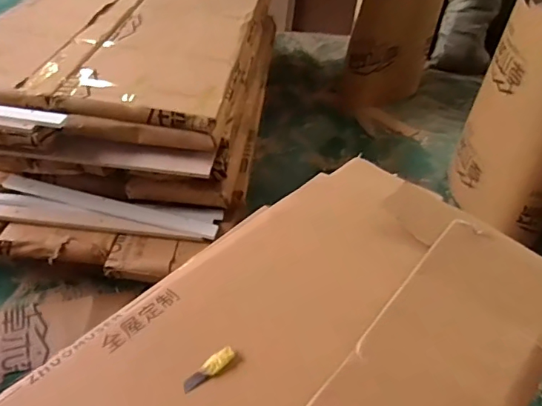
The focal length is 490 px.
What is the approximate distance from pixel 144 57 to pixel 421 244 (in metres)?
1.58

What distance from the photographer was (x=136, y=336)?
33.49 inches

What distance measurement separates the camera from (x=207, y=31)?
2.36m

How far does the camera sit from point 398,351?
84.8cm

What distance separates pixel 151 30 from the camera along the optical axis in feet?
7.71

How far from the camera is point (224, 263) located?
99.1 centimetres

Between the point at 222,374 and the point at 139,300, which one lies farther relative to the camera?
the point at 139,300

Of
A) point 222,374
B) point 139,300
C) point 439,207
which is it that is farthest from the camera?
point 439,207

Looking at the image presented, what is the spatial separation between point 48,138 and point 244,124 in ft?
3.06

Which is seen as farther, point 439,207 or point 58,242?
point 58,242

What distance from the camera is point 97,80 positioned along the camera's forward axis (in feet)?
6.36

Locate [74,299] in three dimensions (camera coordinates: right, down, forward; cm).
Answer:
(-79.4, 39.1, 194.8)

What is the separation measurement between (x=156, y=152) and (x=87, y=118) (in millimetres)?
272

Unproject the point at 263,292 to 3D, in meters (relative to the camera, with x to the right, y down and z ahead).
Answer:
(-0.014, 0.172, 0.942)

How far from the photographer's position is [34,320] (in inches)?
73.19

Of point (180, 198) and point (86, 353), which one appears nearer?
point (86, 353)

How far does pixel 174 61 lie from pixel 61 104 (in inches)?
22.33

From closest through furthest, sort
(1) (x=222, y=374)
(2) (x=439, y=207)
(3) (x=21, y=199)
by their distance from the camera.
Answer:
(1) (x=222, y=374) < (2) (x=439, y=207) < (3) (x=21, y=199)

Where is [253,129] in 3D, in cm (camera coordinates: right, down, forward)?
(-9.1, -37.3, 248.6)

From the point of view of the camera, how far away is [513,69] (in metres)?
2.13

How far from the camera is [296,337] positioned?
89.9 cm

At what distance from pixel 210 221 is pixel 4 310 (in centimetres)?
88.2

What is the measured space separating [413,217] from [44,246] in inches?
54.67
